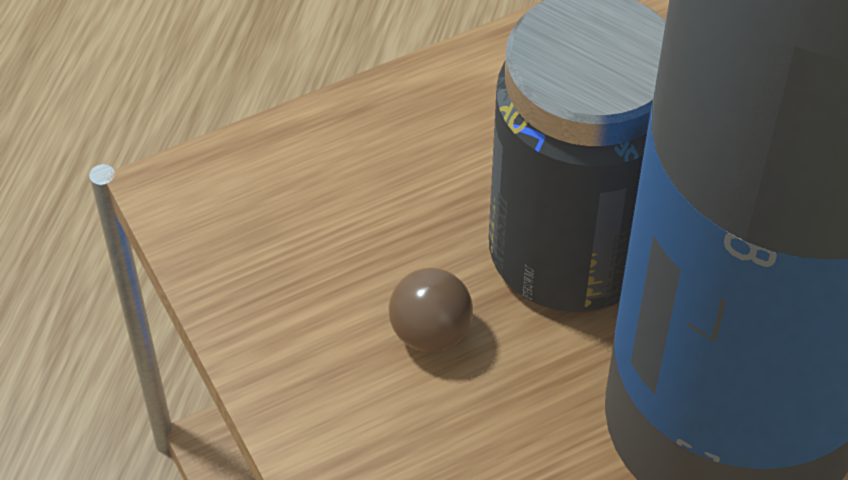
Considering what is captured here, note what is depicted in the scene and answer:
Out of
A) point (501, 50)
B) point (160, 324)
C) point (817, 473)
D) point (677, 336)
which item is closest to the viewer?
point (677, 336)

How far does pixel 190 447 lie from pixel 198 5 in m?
0.29

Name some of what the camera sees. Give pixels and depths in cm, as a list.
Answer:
- ball (430,310): 61.6 cm

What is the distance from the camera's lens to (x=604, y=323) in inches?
25.43

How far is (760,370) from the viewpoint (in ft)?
1.71

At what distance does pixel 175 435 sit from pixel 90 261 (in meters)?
0.12

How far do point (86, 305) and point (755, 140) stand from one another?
1.719 feet

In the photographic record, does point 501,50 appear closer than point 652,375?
No

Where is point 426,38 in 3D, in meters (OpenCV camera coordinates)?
(0.001, -0.112, 1.005)

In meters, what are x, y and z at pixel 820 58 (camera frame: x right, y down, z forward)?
(0.091, -0.042, 0.413)

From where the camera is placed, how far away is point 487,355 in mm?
638

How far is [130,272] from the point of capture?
73.2 cm

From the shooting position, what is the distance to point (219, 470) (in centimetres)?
82.9

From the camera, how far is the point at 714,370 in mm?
529

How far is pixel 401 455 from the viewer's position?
2.017ft

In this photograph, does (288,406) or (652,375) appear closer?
(652,375)

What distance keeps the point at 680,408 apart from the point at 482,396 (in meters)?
0.09

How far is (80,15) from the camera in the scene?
3.330 ft
